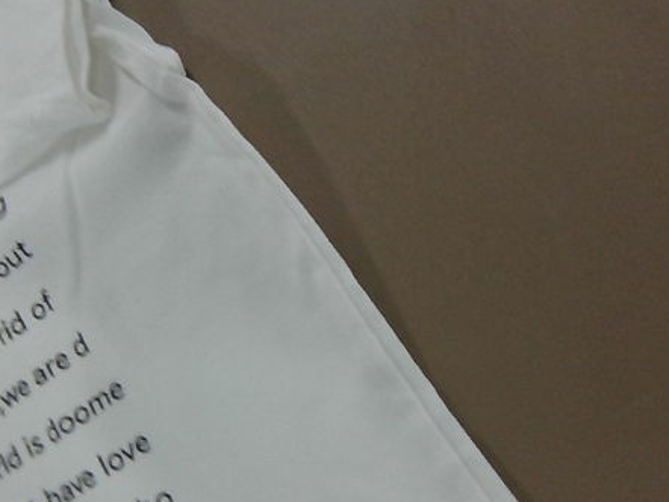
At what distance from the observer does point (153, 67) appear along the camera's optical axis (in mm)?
256

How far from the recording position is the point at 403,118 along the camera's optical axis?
23.8 cm

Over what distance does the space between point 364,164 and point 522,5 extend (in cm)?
7.3

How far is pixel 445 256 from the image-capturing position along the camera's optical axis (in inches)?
9.25

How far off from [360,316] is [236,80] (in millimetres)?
97

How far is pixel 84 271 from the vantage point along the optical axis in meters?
0.268

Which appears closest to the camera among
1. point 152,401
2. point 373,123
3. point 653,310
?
point 653,310

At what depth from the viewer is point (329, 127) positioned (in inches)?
9.64

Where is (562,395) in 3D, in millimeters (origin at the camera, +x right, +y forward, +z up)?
(72, 226, -46)

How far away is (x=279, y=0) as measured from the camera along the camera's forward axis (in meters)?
0.249

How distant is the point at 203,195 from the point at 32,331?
9.0cm

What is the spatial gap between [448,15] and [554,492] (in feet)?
0.521

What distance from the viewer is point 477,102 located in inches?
9.10

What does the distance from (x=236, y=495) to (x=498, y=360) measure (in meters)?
0.105

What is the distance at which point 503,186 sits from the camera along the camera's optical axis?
0.753 ft

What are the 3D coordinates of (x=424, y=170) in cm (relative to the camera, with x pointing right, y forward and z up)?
(3.0, 23.6, 2.7)

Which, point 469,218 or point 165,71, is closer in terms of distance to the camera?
point 469,218

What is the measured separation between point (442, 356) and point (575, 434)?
47mm

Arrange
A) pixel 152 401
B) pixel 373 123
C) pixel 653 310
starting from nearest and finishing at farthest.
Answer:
pixel 653 310
pixel 373 123
pixel 152 401

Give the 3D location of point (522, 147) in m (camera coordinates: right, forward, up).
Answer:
(0.061, 0.228, 0.034)

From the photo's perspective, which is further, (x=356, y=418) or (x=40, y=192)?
(x=40, y=192)

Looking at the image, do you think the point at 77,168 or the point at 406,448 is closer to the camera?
the point at 406,448

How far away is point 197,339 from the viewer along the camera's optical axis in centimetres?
25.7
